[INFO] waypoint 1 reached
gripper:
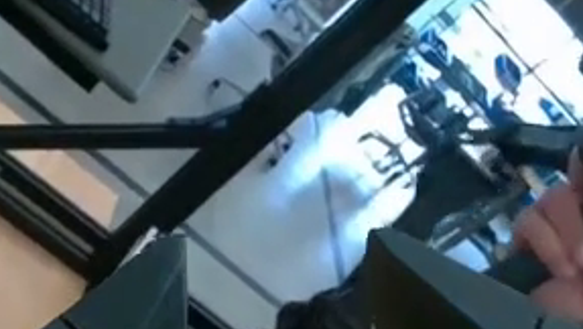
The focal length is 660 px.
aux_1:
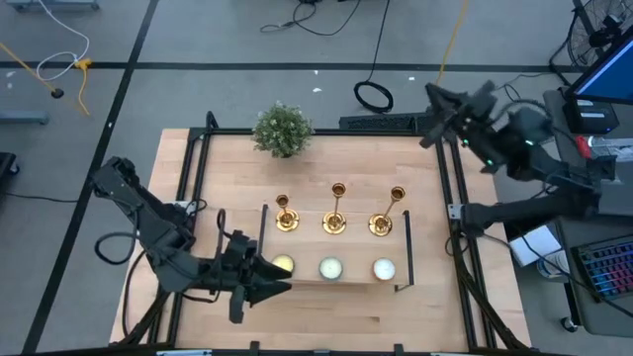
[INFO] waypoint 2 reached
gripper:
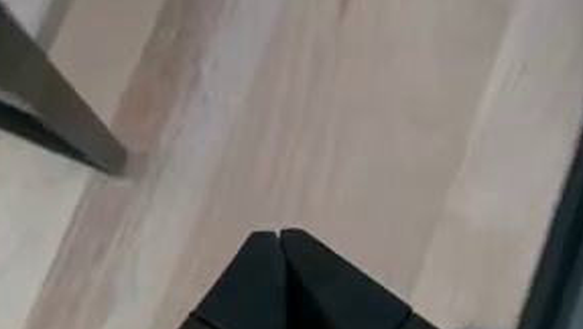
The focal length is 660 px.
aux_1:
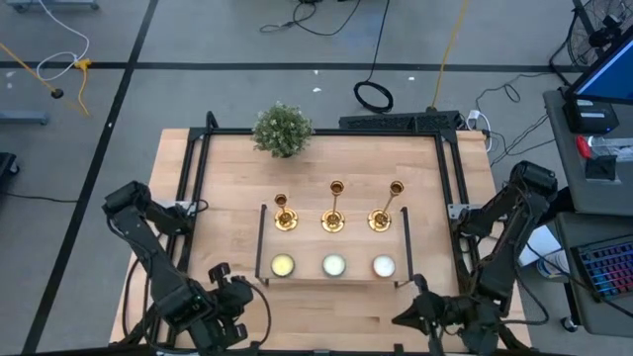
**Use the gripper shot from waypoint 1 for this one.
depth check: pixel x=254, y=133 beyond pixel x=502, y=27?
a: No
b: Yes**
a

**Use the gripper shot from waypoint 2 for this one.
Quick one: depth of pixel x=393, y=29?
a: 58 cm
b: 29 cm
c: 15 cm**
b

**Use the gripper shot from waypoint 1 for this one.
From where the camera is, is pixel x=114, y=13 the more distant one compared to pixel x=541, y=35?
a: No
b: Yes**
a

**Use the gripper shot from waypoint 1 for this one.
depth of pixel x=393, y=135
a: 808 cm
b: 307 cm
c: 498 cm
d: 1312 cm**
c

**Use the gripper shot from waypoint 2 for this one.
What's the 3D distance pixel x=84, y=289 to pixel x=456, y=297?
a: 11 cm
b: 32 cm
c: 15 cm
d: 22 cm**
c

